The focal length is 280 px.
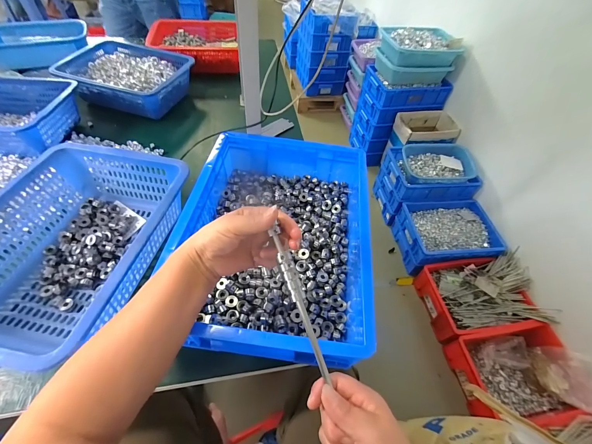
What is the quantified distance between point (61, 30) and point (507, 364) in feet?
6.827

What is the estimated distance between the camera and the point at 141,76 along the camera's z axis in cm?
77.0

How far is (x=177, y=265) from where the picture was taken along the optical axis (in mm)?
320

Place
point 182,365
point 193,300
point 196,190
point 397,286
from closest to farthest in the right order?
1. point 193,300
2. point 182,365
3. point 196,190
4. point 397,286

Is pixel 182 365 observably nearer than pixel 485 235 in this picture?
Yes

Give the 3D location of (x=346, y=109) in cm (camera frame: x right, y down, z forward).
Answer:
(39.6, -88.6, 218.8)

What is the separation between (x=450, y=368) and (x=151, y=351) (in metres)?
1.253

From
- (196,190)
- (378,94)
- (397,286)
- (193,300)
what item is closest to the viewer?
(193,300)

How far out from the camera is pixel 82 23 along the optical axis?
904 mm

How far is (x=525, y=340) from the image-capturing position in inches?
45.99

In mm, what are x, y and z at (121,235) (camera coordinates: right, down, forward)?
(-336, 26, 533)

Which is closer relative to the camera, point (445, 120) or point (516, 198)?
point (516, 198)

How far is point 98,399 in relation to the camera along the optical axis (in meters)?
0.252

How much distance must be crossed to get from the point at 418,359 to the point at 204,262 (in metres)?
1.194

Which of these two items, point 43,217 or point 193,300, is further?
point 43,217

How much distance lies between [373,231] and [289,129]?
97.5 centimetres

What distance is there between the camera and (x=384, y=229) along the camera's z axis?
5.190 ft

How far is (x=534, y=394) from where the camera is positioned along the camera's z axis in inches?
42.10

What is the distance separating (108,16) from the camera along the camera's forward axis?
143.1 cm

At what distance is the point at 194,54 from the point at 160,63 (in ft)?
0.422

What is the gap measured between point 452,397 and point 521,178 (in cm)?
108.1

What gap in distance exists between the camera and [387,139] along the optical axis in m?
1.804

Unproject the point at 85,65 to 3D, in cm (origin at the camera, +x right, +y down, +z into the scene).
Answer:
(-60.2, -44.9, 79.6)
